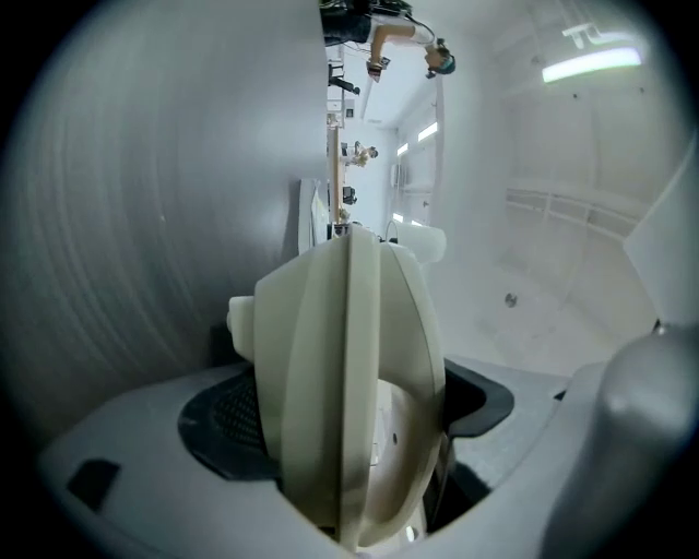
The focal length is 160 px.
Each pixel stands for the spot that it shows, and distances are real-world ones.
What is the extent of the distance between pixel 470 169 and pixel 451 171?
32.5 centimetres

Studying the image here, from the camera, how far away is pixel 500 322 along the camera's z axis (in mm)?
2376

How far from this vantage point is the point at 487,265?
2.537 m

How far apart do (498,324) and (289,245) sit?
3.723 metres

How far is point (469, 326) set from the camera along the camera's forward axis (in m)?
3.271

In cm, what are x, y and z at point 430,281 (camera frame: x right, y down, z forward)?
(143.8, 7.1, 279.8)

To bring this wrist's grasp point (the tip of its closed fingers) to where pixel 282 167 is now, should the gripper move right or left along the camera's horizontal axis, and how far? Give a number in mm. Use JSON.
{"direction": "left", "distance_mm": 85}

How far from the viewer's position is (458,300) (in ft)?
9.647

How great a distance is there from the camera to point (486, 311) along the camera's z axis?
2.744 metres

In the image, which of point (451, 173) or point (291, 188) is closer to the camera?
point (291, 188)

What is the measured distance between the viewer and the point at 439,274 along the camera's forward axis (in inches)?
107.21

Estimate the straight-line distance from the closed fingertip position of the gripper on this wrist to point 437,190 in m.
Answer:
2.745

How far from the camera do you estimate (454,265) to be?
2622 millimetres

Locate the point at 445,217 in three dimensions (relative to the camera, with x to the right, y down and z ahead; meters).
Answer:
(1.442, -0.913, 2.252)

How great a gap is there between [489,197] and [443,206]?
33.49 inches

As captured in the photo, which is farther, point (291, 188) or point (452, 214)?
point (452, 214)

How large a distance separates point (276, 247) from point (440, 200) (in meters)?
2.650

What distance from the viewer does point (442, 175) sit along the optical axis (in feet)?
6.384

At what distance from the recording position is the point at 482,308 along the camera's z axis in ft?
9.407

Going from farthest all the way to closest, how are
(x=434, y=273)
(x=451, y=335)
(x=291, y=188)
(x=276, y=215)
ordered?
(x=451, y=335) > (x=434, y=273) > (x=291, y=188) > (x=276, y=215)

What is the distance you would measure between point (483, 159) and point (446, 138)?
0.686 metres

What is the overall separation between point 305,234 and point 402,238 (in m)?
0.328

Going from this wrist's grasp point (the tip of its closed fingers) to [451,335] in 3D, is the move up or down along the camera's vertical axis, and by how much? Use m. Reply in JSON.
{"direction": "down", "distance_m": 1.318}

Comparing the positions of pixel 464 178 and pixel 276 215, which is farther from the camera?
pixel 464 178

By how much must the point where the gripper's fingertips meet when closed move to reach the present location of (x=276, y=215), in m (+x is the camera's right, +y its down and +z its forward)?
(-0.085, -0.117, 0.047)

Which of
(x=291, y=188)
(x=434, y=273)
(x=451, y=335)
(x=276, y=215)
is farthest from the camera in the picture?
(x=451, y=335)

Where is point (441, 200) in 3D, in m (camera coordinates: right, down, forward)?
(1.339, -1.137, 2.128)
